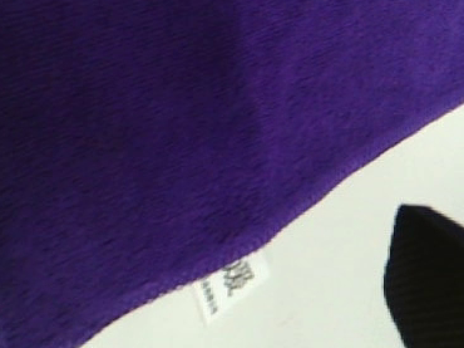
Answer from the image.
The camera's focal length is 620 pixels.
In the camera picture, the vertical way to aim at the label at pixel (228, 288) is down.
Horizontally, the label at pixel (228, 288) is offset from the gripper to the right.
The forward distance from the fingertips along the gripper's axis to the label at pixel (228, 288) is 3.6 cm.
